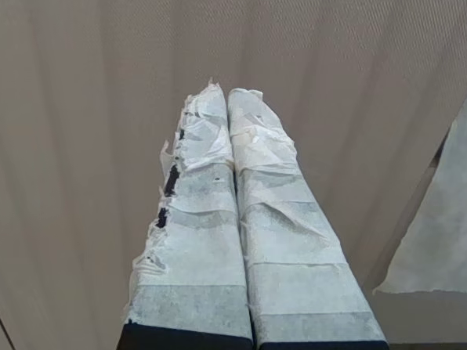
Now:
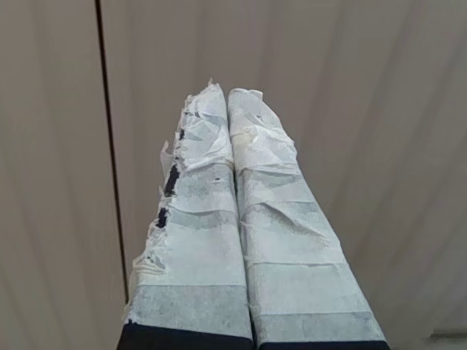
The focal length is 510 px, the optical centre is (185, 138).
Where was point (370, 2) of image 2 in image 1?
out of view
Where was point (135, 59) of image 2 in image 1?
out of view
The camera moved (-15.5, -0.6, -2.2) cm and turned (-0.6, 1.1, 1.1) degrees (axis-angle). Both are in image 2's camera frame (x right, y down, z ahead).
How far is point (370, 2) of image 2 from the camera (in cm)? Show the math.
In image 1: out of view, so can't triangulate
Depth by eye ≈ 30.6 cm
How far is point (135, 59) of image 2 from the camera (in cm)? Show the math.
In image 1: out of view, so can't triangulate
Depth by eye ≈ 31.9 cm
